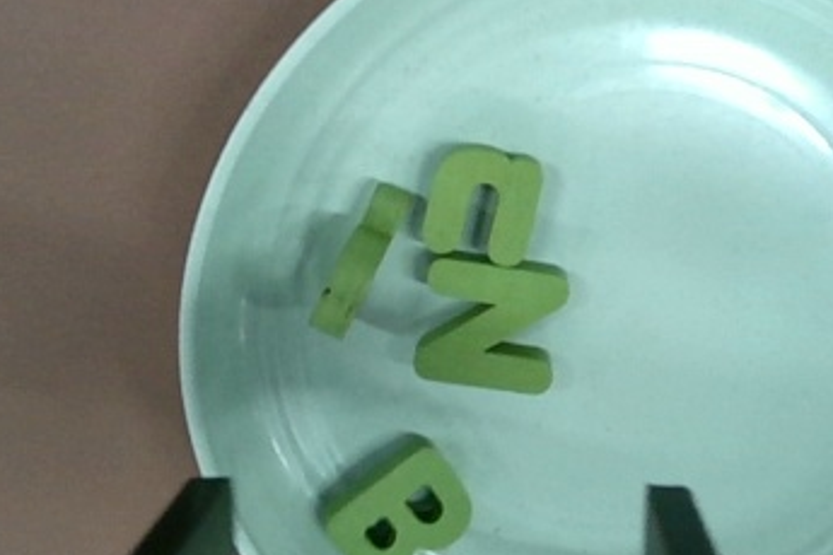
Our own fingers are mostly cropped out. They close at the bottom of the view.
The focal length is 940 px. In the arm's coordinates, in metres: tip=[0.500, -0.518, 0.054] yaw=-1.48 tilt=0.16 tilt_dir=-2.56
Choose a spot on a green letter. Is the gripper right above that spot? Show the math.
Green letter: pixel (467, 351)
Going straight down, the gripper lands at: (434, 414)
Offset right in the image: about 0.008 m
Offset up in the image: about 0.018 m
Image right, in the arm's axes = (cos(yaw), sin(yaw)) = (cos(-1.48), sin(-1.48)) = (0.091, -0.996)
Image up, in the arm's axes = (-sin(yaw), cos(yaw)) = (0.996, 0.091)
Move = offset right * image right + offset up * image up = 0.008 * (0.091, -0.996) + 0.018 * (0.996, 0.091) = (0.019, -0.006) m
New position = tip + move = (0.500, -0.518) + (0.019, -0.006) = (0.519, -0.524) m
Distance to move = sqrt(0.019^2 + (-0.006)^2) = 0.01992 m
Lined up (within 0.02 m)? 0.01992 < 0.02, so yes
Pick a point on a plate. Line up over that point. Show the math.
Plate: pixel (819, 220)
Going straight down, the gripper lands at: (434, 414)
Offset right in the image: about 0.088 m
Offset up in the image: about 0.042 m
Image right, in the arm's axes = (cos(yaw), sin(yaw)) = (cos(-1.48), sin(-1.48)) = (0.091, -0.996)
Image up, in the arm's axes = (-sin(yaw), cos(yaw)) = (0.996, 0.091)
Move = offset right * image right + offset up * image up = 0.088 * (0.091, -0.996) + 0.042 * (0.996, 0.091) = (0.050, -0.084) m
New position = tip + move = (0.500, -0.518) + (0.050, -0.084) = (0.550, -0.602) m
Distance to move = sqrt(0.050^2 + (-0.084)^2) = 0.098 m
Lined up before the move (within 0.02 m)? 0.098 >= 0.02, so no
